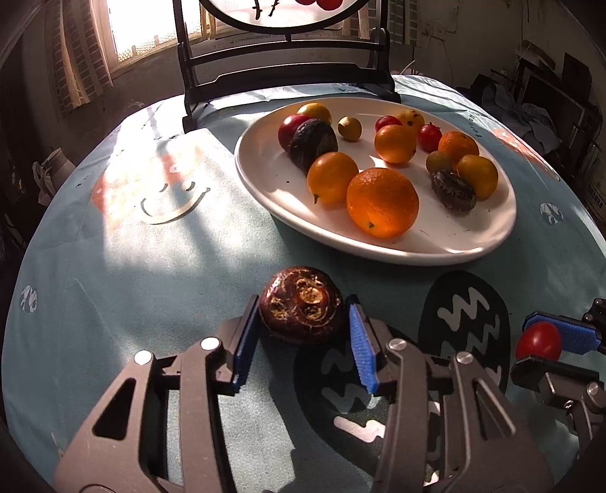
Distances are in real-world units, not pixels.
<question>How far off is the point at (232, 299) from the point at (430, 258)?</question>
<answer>11.2 cm</answer>
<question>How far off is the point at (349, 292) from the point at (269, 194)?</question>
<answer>8.5 cm</answer>
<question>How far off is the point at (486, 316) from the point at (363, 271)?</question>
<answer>9.4 cm</answer>
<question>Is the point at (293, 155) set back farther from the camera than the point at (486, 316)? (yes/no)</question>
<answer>yes</answer>
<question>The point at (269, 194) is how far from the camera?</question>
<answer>15.9 cm</answer>
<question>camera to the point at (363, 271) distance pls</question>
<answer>14.0 cm</answer>
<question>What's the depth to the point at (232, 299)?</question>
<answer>13.1 cm</answer>
